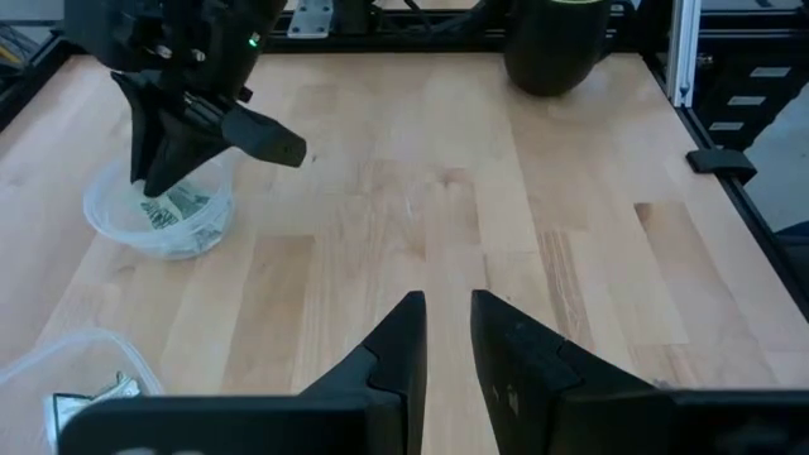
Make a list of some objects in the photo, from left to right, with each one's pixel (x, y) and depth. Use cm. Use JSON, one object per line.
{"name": "green white packet", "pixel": [60, 408], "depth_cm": 24.9}
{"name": "clear plastic container", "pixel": [87, 362], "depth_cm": 28.0}
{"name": "clear plastic container", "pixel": [118, 209], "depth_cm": 31.7}
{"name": "black cup", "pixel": [551, 46], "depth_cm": 39.7}

